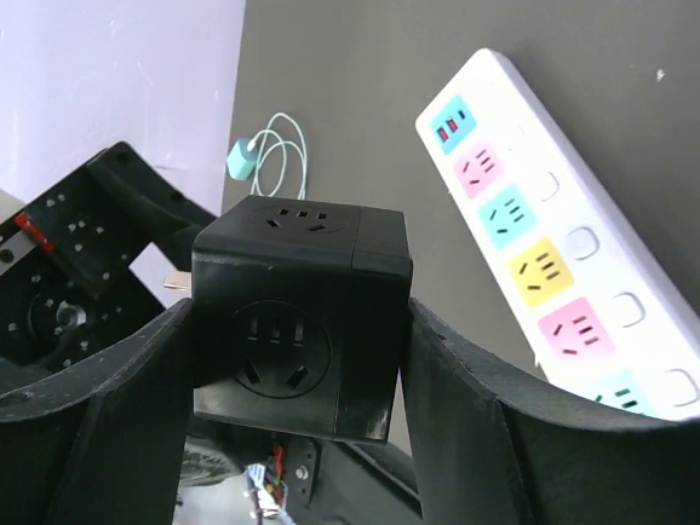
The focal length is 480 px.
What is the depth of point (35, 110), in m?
0.667
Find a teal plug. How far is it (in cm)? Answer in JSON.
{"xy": [241, 162], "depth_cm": 65.3}
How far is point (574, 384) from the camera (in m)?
0.264
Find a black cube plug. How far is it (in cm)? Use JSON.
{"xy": [300, 283], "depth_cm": 12.3}
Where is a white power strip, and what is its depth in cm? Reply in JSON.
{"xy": [609, 328], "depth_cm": 25.1}
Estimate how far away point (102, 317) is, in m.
0.224
